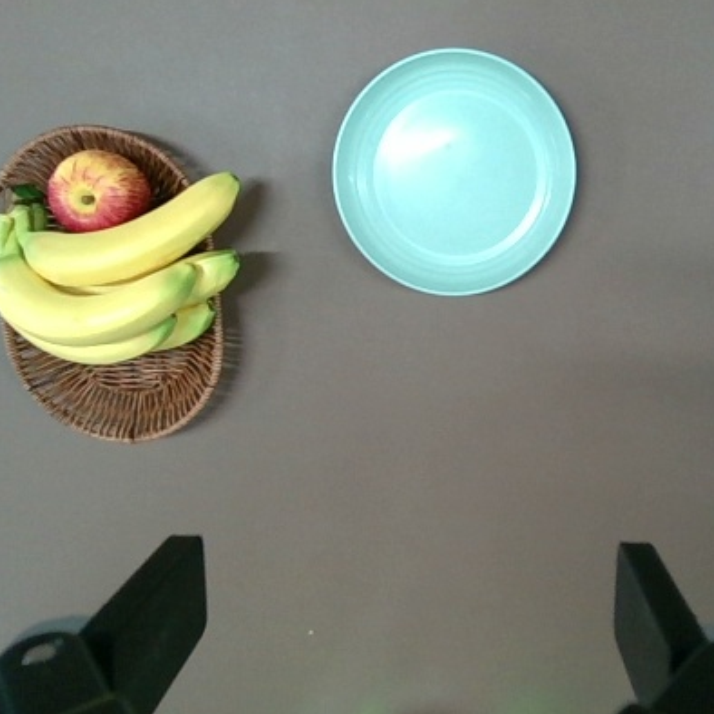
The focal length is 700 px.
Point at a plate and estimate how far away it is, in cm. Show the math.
Position in the image: (455, 145)
Endpoints: (454, 49), (454, 294)
Apparent size = 294 - 49 = 245 px
Physical size ≈ 19.7 cm
Distance from the camera = focal length * physical size / apparent size = 700 * 19.7 / 245 = 56.3 cm
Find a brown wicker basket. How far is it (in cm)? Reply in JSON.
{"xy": [136, 399], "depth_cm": 64.8}
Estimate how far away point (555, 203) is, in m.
0.577
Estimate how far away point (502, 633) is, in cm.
67.9
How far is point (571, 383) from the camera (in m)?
0.621
